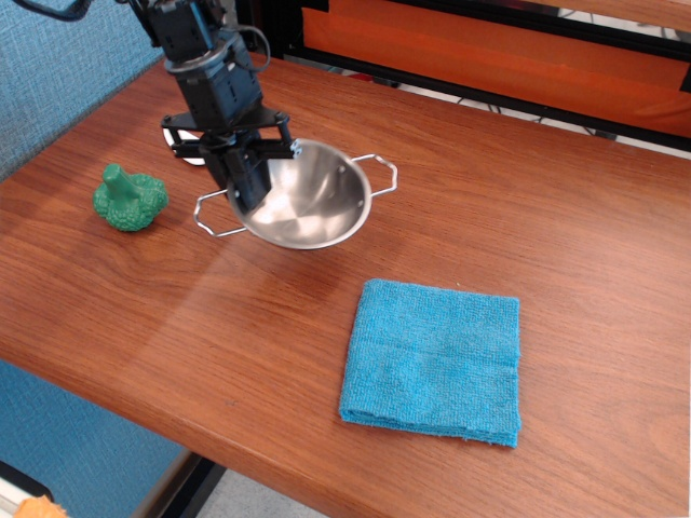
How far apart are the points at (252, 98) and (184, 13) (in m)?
0.07
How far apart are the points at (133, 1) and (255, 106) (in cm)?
9.8
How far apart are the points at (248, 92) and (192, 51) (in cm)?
5.1
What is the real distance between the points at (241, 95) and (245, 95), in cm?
0.5
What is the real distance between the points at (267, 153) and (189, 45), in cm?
8.2
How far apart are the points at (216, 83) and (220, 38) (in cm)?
4.2
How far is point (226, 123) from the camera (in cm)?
41.7
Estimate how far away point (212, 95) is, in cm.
40.6
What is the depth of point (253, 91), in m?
0.44
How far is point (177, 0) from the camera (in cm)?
38.3
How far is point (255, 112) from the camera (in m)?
0.43
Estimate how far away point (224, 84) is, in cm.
40.9
